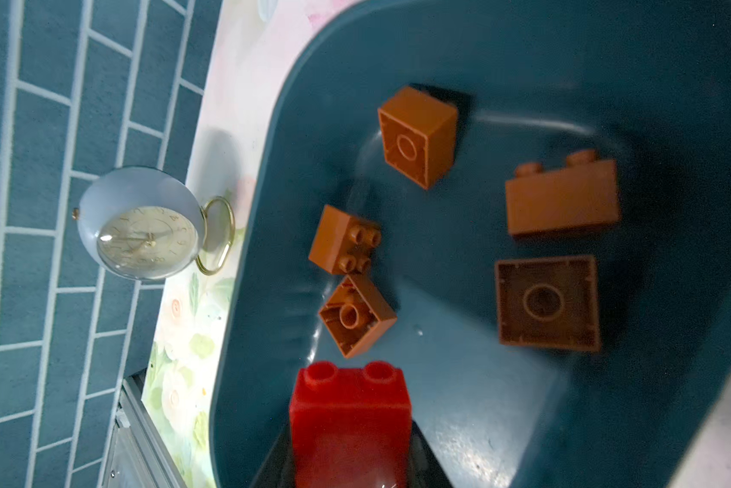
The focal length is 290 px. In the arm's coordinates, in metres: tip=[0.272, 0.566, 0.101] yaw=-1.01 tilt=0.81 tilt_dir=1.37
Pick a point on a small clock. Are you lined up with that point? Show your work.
Small clock: pixel (141, 223)
Spot straight below the gripper: (431, 375)
Offset right in the image: about -0.204 m
Offset up in the image: about 0.091 m
Image right, in the arm's axes = (cos(yaw), sin(yaw)) = (cos(-1.01), sin(-1.01)) = (0.532, -0.847)
Image up, in the arm's axes = (-sin(yaw), cos(yaw)) = (0.847, 0.532)
Move = offset right * image right + offset up * image up = -0.204 * (0.532, -0.847) + 0.091 * (0.847, 0.532) = (-0.031, 0.221) m
New position = tip + move = (0.272, 0.566) + (-0.031, 0.221) = (0.241, 0.787) m
Length of the move = sqrt((-0.031)^2 + 0.221^2) = 0.223 m
Lined up (within 0.02 m)? 0.223 >= 0.02, so no
